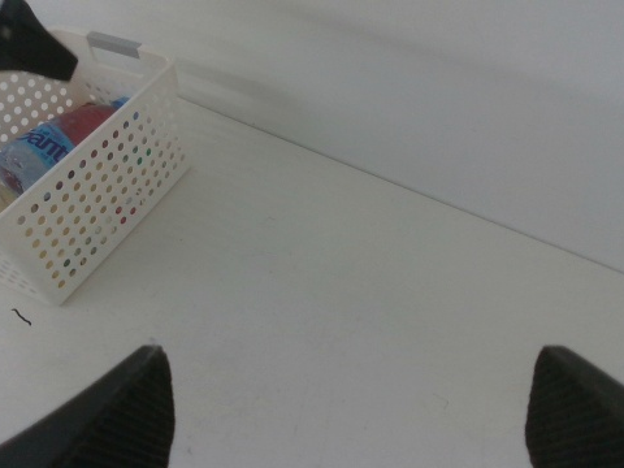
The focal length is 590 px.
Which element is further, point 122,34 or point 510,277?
point 122,34

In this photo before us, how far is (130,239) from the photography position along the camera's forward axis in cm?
65.0

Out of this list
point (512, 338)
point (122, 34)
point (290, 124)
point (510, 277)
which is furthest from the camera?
point (122, 34)

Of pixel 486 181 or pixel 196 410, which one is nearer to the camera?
pixel 196 410

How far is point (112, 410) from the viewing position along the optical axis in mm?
90

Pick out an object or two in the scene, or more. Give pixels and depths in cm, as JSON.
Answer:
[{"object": "bin", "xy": [72, 221], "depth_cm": 55.8}]

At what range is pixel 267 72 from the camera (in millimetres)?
680

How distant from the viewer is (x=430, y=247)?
0.622 metres

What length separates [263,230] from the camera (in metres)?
0.647

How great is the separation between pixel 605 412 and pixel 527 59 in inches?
17.47

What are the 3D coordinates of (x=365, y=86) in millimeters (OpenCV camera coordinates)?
(56, -152, 605)

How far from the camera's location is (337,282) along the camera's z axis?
0.600m

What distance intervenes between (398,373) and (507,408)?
97mm

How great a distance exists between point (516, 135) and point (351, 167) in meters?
0.215

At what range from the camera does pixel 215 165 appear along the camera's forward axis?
716mm

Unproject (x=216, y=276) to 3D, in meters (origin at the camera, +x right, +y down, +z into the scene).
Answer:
(-0.099, 0.044, 0.612)

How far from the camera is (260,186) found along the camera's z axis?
68.9 cm

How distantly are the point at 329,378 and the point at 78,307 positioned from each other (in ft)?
0.868
